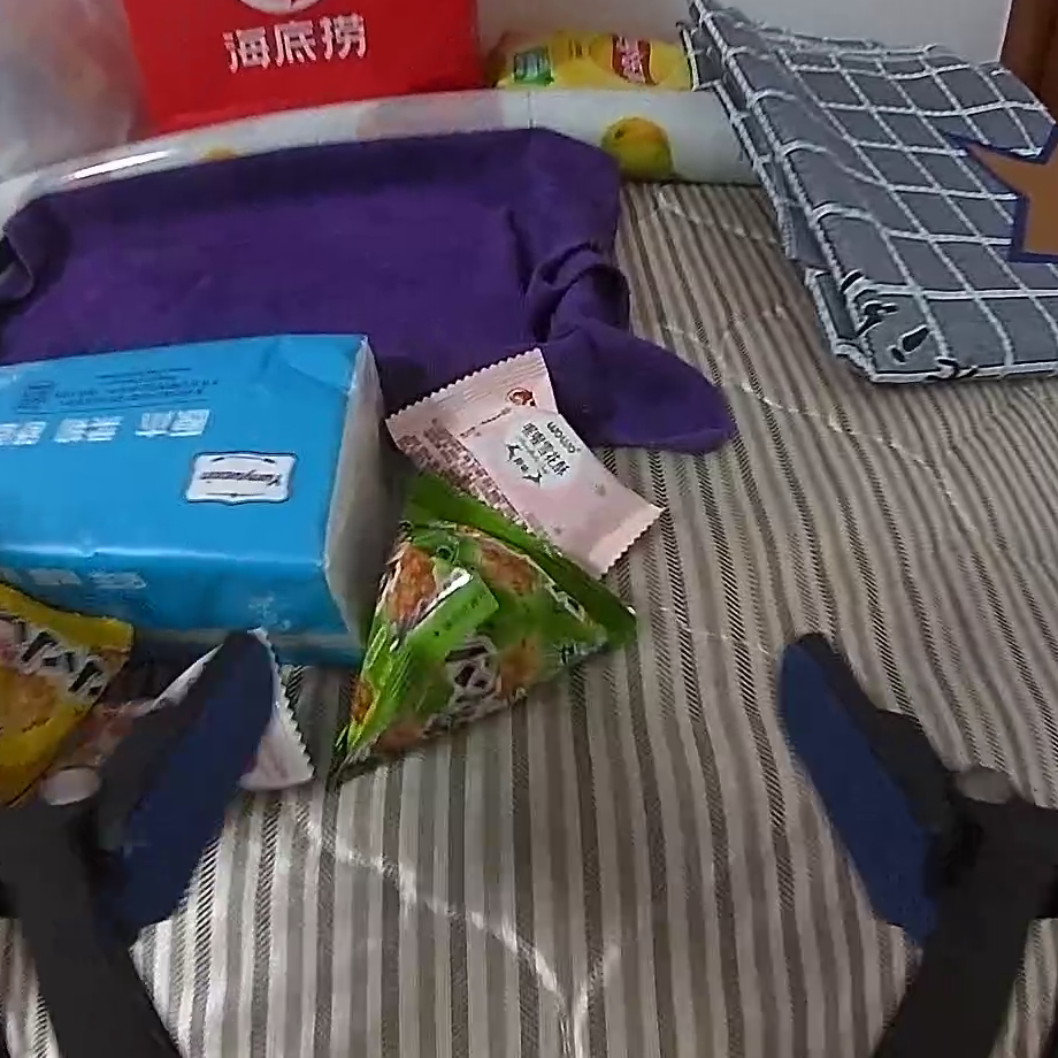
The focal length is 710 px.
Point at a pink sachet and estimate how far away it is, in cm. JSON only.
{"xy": [527, 468], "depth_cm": 21.2}
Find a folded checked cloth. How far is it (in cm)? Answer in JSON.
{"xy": [918, 192], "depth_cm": 32.2}
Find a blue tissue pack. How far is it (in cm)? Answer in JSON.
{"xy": [136, 480], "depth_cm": 16.0}
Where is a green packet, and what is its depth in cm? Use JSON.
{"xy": [469, 629], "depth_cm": 14.4}
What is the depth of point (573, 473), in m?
0.212
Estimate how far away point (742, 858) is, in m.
0.149
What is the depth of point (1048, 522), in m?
0.217
